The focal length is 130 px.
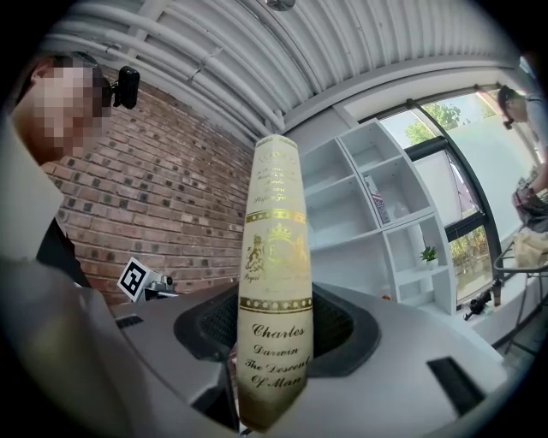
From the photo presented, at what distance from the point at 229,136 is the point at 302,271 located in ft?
4.948

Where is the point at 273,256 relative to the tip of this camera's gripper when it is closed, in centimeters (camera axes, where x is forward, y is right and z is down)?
(-2.9, 0.6, -3.0)

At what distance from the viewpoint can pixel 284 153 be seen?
0.112 m

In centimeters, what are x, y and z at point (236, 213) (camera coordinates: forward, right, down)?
(96.2, -28.9, -3.5)

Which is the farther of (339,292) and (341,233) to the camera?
(341,233)

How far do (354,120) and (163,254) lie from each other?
1825 mm

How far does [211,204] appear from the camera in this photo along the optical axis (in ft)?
2.635

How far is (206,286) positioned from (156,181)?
24.65 inches

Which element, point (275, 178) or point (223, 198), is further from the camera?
point (223, 198)

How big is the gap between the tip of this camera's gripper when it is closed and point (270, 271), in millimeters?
38

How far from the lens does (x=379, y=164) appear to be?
0.547 meters

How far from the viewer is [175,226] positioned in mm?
577

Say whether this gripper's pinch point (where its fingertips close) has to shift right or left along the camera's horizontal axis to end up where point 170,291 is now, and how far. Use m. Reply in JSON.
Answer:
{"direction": "left", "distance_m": 0.214}

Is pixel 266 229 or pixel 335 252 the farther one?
pixel 335 252

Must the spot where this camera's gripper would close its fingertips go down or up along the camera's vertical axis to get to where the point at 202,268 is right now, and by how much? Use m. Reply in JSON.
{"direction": "down", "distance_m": 0.218}

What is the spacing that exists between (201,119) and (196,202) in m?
0.866

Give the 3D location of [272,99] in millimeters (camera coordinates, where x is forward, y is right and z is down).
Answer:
(1237, -24, -1429)

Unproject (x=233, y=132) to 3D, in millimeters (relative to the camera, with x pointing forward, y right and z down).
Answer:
(1248, -460, -956)

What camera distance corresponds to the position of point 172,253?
0.520 m

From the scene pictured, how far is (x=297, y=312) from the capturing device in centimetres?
7.0

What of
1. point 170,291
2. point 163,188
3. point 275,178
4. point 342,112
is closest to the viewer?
point 275,178

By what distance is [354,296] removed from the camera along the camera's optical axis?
67 millimetres

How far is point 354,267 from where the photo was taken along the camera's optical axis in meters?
0.776

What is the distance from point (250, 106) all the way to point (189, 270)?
1641 millimetres

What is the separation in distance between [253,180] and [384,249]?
738 mm

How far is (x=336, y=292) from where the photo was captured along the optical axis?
0.248ft

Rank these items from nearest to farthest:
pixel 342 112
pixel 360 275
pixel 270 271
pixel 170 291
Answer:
pixel 270 271, pixel 170 291, pixel 360 275, pixel 342 112
